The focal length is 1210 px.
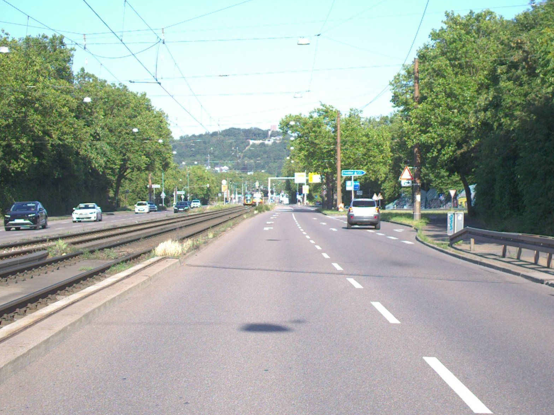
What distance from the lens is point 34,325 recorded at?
12.5 m

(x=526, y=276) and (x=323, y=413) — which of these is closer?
(x=323, y=413)

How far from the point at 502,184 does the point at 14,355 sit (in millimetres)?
51389

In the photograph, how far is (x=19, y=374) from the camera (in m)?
9.59

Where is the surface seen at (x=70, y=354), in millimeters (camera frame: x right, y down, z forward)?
(-1909, 1350, 11220)

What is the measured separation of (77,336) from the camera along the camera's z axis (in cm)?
1221

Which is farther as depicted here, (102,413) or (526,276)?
(526,276)

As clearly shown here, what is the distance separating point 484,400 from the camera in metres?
9.13

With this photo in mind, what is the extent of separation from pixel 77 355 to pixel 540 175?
1356 inches

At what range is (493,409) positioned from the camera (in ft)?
28.6

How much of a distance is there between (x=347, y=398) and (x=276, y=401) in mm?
554

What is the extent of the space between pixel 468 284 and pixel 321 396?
44.3 feet

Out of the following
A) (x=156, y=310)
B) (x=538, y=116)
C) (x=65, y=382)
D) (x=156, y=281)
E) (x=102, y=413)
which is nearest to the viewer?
(x=102, y=413)

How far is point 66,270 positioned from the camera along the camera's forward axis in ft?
82.0

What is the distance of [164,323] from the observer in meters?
14.1

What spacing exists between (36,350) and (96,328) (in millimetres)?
2987

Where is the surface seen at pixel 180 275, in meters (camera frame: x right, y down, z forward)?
(-1.80, 1.27, 22.58)

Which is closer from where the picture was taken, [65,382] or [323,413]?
[323,413]

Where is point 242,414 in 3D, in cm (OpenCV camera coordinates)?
(-24, 141, 827)

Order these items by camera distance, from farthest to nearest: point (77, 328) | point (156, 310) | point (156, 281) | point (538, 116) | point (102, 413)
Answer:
point (538, 116)
point (156, 281)
point (156, 310)
point (77, 328)
point (102, 413)

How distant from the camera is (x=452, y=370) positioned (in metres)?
10.6

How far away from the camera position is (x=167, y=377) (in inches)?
392

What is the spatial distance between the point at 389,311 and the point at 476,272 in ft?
33.8
